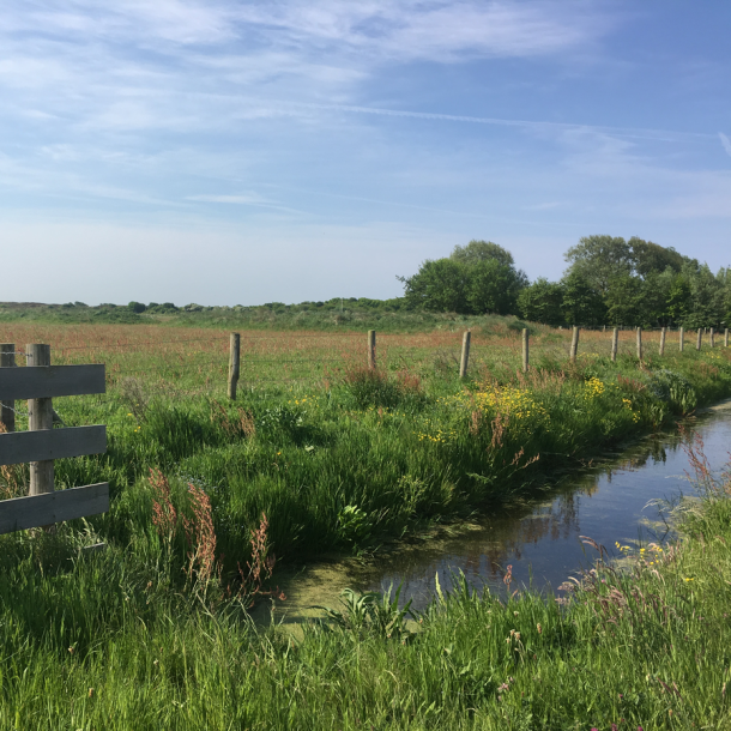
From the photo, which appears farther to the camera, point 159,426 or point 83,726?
point 159,426

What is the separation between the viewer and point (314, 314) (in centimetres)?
5084

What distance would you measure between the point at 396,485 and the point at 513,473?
249cm

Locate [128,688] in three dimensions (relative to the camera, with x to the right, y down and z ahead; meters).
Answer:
(-1.09, 1.49, 2.82)

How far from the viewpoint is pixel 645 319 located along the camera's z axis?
71750mm

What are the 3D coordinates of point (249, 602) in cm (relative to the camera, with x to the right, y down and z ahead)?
(-88, 179, 462)

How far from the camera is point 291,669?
3.19 m

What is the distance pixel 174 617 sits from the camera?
3.79 m

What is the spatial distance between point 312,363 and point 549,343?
19.4 m

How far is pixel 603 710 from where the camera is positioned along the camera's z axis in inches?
106

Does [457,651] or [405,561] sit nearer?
[457,651]

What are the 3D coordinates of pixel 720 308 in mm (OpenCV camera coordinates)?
(39471, -6323, 67812)

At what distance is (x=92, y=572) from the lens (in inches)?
161

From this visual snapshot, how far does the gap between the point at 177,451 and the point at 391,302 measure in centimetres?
7051

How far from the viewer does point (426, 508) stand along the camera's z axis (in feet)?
23.4

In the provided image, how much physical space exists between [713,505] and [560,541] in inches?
62.0

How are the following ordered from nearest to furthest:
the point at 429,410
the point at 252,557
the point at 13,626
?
the point at 13,626, the point at 252,557, the point at 429,410

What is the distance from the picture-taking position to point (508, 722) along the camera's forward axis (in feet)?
8.43

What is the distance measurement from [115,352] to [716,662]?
19.7 meters

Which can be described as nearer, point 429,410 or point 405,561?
point 405,561

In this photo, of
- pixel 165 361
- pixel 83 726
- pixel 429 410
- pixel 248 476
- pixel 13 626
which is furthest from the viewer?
pixel 165 361

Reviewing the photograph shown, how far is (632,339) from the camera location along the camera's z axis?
115 feet

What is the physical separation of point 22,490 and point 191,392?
20.8 ft
